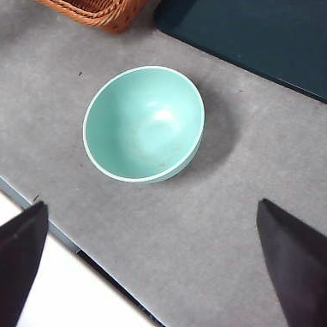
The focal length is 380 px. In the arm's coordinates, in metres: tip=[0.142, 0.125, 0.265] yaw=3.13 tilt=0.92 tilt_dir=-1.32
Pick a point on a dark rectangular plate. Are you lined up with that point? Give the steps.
Dark rectangular plate: at (291, 19)
Spot straight below the gripper: (241, 290)
Gap right in the image ≈ 0.082 m
Gap up in the image ≈ 0.271 m
Image right, in the arm's axes = (cos(yaw), sin(yaw)) = (cos(3.13), sin(3.13)) = (-1.000, 0.012)
Image up, in the arm's axes = (-sin(yaw), cos(yaw)) = (-0.012, -1.000)
Move = gap right × image right + gap up × image up = 0.082 × (-1.000, 0.012) + 0.271 × (-0.012, -1.000) = (-0.085, -0.270) m
Target = tip + move = (0.142, 0.125) + (-0.085, -0.270) = (0.057, -0.145) m
Length of the move = √((-0.085)² + (-0.270)²) = 0.283 m
Lined up (within 0.02 m)? 0.283 ≥ 0.02, so no
